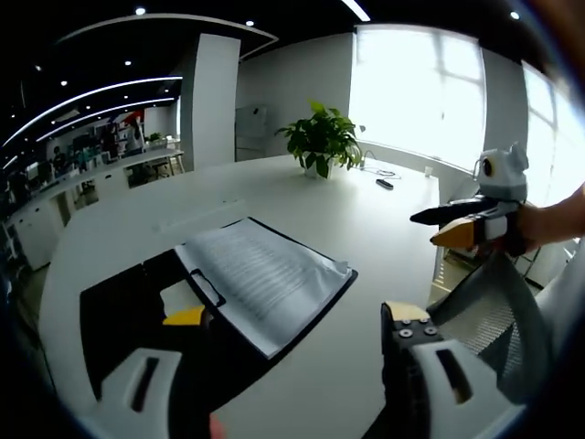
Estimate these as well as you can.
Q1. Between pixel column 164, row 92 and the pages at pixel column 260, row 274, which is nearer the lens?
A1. the pages at pixel column 260, row 274

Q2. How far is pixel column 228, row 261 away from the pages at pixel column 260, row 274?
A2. 7.0 cm

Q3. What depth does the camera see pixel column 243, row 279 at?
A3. 29.5 cm

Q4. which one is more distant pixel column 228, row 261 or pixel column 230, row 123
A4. pixel column 230, row 123

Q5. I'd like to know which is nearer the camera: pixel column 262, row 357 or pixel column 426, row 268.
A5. pixel column 262, row 357

